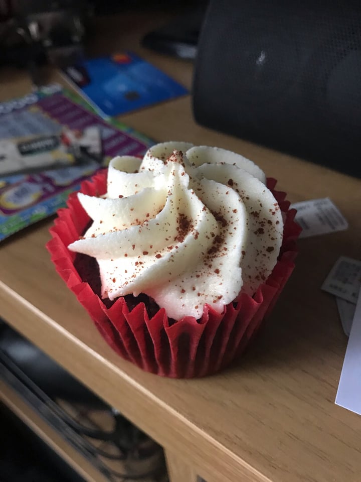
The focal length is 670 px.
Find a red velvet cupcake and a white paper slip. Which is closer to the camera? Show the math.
Red velvet cupcake: pixel (177, 254), depth ≈ 18.1 cm
White paper slip: pixel (319, 217), depth ≈ 24.3 cm
Depths: 18.1 < 24.3
Closer: red velvet cupcake
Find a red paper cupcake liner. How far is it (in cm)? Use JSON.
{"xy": [157, 328], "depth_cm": 17.9}
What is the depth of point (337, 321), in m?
0.208
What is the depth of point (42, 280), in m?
0.224
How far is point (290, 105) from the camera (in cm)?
25.8
